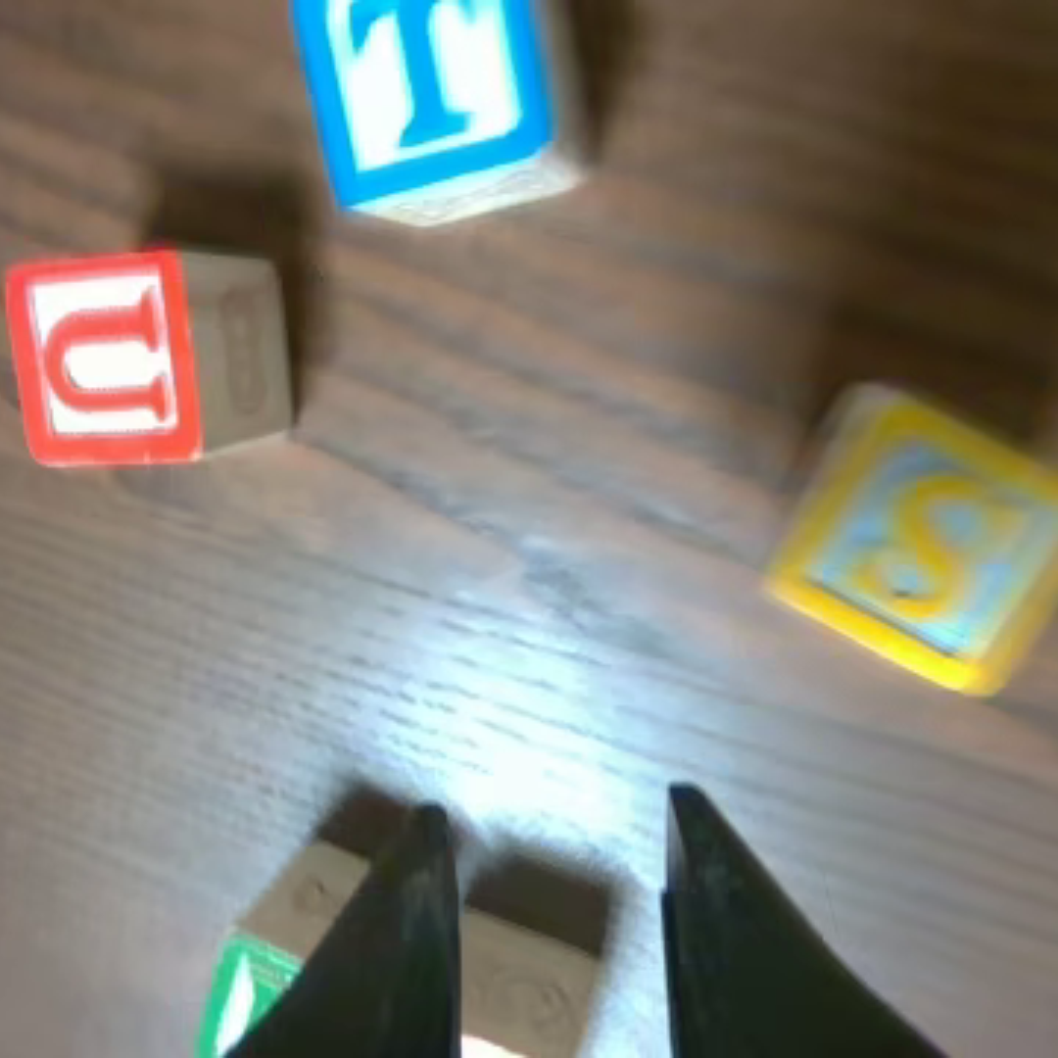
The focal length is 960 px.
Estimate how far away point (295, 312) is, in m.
0.164
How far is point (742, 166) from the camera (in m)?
0.143
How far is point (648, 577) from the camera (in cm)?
15.9
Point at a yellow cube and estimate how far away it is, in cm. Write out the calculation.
Position in the image: (941, 539)
Edge pixels: (879, 654), (989, 440)
Apparent size = √((989 − 879)² + (654 − 440)²) = 241 px
Physical size ≈ 3.0 cm
Depth = focal length × physical size ÷ apparent size = 960 × 3.0 ÷ 241 = 12.0 cm
